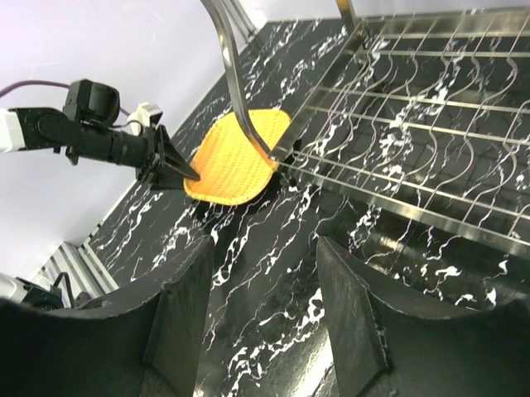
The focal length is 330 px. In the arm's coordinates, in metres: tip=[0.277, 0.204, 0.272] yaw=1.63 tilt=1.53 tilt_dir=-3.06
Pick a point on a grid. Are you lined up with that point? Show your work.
Grid: pixel (418, 131)
Going straight down, the gripper lands at: (386, 355)
Error right in the picture ≈ 0.107 m
Error up in the picture ≈ 0.273 m
Picture right, in the arm's axes = (cos(yaw), sin(yaw)) = (cos(1.63), sin(1.63)) = (-0.059, 0.998)
Picture up, in the arm's axes = (-sin(yaw), cos(yaw)) = (-0.998, -0.059)
Move = error right × picture right + error up × picture up = 0.107 × (-0.059, 0.998) + 0.273 × (-0.998, -0.059) = (-0.279, 0.091) m
Target = tip + move = (0.277, 0.204) + (-0.279, 0.091) = (-0.002, 0.295) m
Length of the move = √((-0.279)² + 0.091²) = 0.293 m
Lined up (within 0.02 m)? 0.293 ≥ 0.02, so no
